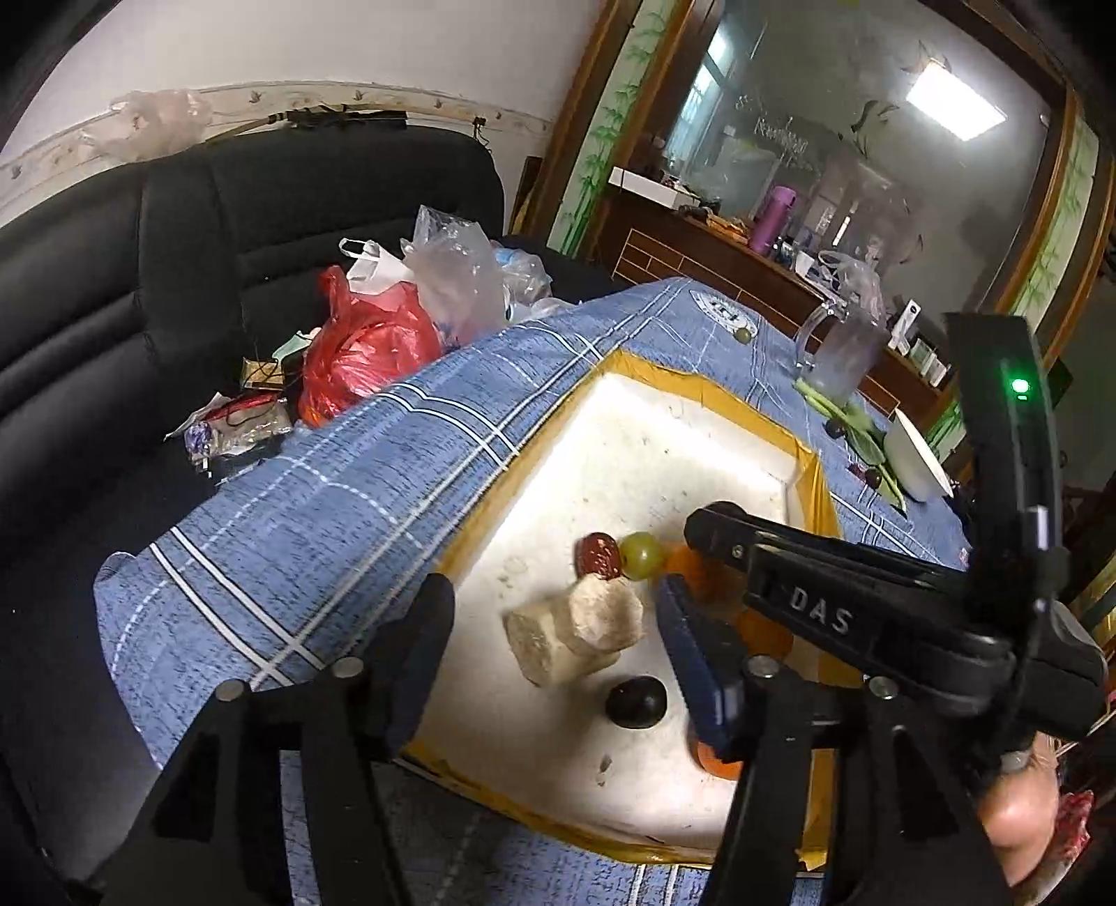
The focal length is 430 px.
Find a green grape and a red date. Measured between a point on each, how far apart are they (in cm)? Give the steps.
Green grape: pixel (642, 556), depth ~ 20.1 cm
Red date: pixel (598, 555), depth ~ 19.4 cm
Offset across the image ~ 2.2 cm
Depth offset = 20.1 - 19.4 = 0.7 cm
Total distance = sqrt(offset across the image**2 + depth offset**2) = sqrt(2.2**2 + 0.7**2) = 2.3 cm
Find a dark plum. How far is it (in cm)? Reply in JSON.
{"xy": [635, 702], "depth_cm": 14.3}
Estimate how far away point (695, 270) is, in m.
1.10
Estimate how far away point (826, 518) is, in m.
0.25
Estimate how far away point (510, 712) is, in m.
0.14
